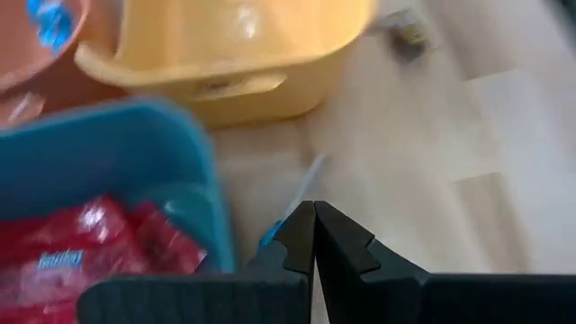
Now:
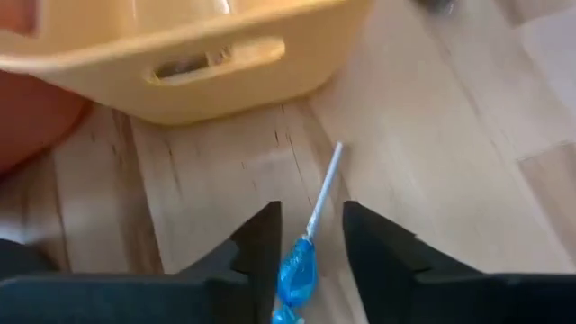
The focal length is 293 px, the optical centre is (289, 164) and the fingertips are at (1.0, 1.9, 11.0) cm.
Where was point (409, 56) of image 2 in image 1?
[381, 93]
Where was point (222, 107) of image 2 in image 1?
[238, 118]
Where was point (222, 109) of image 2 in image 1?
[237, 120]
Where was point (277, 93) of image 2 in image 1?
[277, 111]
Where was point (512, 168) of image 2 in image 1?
[450, 186]
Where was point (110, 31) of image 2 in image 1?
[160, 57]
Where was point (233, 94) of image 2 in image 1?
[247, 109]
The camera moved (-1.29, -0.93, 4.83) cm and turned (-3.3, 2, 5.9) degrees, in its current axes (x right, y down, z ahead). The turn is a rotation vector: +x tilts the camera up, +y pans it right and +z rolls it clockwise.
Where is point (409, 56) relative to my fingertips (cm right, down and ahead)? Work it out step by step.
Same point in image 1: (381, 93)
Lens distortion: small
Without the rotation = (381, 93) rotated by (3.3, -2, -5.9) degrees = (363, 67)
Parallax in x = 363 − 409 = -46 px
Pixels from centre = 363 − 289 = 74 px
Depth = (focal length × move right − pixels from centre × move ahead) ÷ parallax = (293 × (-1.29) − 74 × 4.83) ÷ (-46) = (-377.97 − 357.42) ÷ (-46) = -735.39 ÷ (-46) = 16.0 cm
Right of the camera = (x − centre x) × depth ÷ focal length = (409 − 289) × 16.0 ÷ 293 = 6.6 cm
Down from the camera = (y − centre y) × depth ÷ focal length = (56 − 164) × 16.0 ÷ 293 = -5.9 cm
From the fingertips = (right, down, depth) − fingertips = (6.6, -5.9, 16.0) − (1.0, 1.9, 11.0) = (5.6, -7.8, 5.0) cm
Between the fingers? no
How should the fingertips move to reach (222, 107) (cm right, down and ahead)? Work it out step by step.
Same point in image 1: (238, 118)
Lens distortion: small
Without the rotation = (238, 118) rotated by (3.3, -2, -5.9) degrees = (221, 106)
Parallax in x = 221 − 222 = -1 px, too small to triangulate
Depth by eye ≈ 13.6 cm
Right of the camera = (x − centre x) × depth ÷ focal length = (222 − 289) × 13.6 ÷ 293 = -3.1 cm
Down from the camera = (y − centre y) × depth ÷ focal length = (107 − 164) × 13.6 ÷ 293 = -2.6 cm
From the fingertips = (right, down, depth) − fingertips = (-3.1, -2.6, 13.6) − (1.0, 1.9, 11.0) = (-4.1, -4.5, 2.6) cm
Between the fingers? no
